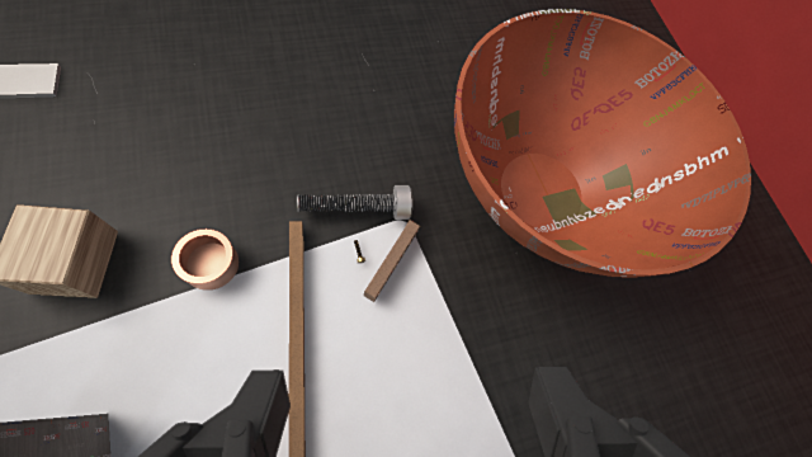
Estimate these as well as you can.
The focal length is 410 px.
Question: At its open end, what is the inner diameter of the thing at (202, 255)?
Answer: 3.4 centimetres

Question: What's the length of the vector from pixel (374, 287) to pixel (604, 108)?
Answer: 28.4 centimetres

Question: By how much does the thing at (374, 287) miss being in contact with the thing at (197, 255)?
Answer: 10.6 centimetres

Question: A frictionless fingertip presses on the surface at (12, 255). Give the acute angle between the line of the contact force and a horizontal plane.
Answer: 90 degrees

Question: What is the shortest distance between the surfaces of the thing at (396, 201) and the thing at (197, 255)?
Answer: 5.9 centimetres

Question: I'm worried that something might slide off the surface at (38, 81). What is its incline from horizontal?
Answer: 0 degrees

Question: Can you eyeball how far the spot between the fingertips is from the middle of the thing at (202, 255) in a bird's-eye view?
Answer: 16.5 centimetres

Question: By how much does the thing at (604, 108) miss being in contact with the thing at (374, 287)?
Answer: 5.7 centimetres

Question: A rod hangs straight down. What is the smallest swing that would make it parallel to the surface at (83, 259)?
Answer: 0 degrees

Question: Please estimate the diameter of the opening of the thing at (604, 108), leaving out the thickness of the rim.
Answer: 22.9 centimetres

